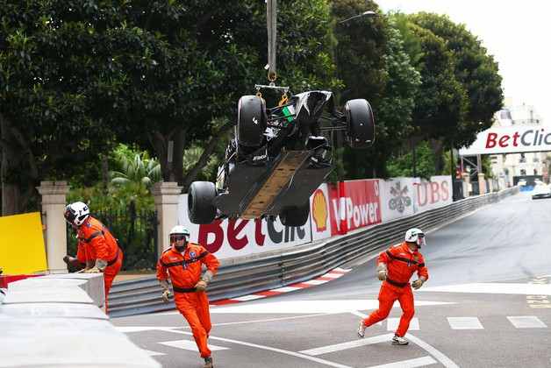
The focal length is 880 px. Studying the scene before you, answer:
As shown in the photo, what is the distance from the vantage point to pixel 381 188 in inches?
1487

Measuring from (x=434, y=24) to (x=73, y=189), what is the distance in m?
33.9

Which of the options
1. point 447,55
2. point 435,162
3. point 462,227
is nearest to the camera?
point 462,227

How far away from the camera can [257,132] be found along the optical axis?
1116 cm

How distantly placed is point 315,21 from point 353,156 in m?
17.1

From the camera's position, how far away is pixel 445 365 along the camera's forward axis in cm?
1068

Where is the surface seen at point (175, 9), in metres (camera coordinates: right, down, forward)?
(-2.41, -4.24, 21.25)

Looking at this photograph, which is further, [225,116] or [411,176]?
[411,176]

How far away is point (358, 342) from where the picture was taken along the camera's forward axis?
1260cm

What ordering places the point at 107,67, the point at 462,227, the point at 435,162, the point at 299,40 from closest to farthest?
the point at 107,67 < the point at 299,40 < the point at 462,227 < the point at 435,162

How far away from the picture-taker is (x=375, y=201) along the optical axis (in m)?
36.7

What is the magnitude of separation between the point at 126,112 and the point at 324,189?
1009 cm

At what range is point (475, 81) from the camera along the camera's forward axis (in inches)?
2164

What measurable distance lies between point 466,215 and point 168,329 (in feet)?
129

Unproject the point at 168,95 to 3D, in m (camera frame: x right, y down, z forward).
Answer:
(-2.60, -2.15, 21.22)

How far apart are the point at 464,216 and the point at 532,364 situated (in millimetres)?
40818

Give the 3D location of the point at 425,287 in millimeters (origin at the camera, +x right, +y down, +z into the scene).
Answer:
(3547, 2451, 20688)

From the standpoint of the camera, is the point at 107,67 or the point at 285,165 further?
the point at 107,67

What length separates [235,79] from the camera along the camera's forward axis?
74.6 ft

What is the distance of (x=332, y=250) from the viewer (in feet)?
84.6

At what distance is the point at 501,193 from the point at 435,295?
62890 millimetres

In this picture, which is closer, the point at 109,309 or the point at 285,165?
the point at 285,165

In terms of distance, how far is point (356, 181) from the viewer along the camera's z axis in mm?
33562
